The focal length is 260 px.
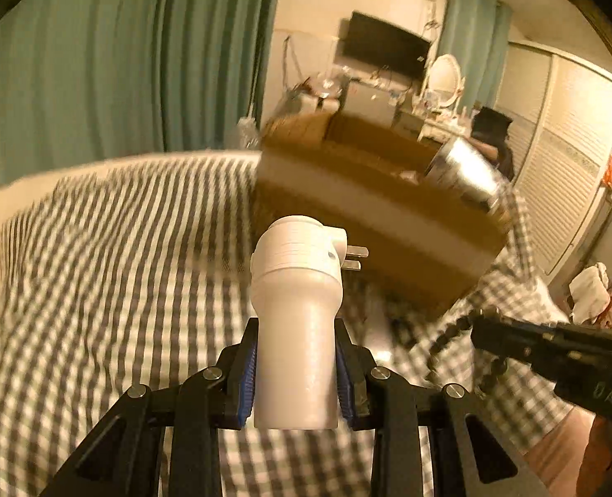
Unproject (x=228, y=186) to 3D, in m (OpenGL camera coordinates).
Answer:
(-0.133, 0.110, -0.423)

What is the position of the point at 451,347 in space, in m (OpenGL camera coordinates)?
(0.183, -0.119, -0.263)

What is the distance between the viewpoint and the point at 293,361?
0.085 m

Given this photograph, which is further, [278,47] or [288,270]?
[278,47]

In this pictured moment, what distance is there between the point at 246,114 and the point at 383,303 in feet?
6.589

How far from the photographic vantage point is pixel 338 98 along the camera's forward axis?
5.022ft

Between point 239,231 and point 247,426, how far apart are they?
251 mm

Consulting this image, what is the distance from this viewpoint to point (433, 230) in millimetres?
227

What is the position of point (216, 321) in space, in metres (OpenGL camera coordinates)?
(-0.095, -0.076, -0.251)

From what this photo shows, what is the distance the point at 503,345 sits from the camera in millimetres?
106

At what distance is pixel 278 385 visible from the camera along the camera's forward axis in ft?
0.261

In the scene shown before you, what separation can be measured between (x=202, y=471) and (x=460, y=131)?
2360 mm

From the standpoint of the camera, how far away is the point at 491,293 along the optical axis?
0.294 m

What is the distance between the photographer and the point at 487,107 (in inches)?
68.07

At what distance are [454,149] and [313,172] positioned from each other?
140 millimetres

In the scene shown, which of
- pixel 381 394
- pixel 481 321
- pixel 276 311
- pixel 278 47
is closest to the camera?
pixel 381 394

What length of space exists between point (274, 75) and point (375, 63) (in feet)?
2.687

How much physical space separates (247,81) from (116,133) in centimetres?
106.6

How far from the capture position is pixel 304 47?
1518 mm

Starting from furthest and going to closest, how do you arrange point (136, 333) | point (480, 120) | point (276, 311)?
point (480, 120), point (136, 333), point (276, 311)

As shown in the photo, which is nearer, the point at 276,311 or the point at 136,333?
the point at 276,311

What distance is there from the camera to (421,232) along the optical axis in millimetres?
232

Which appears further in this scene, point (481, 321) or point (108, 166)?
point (108, 166)
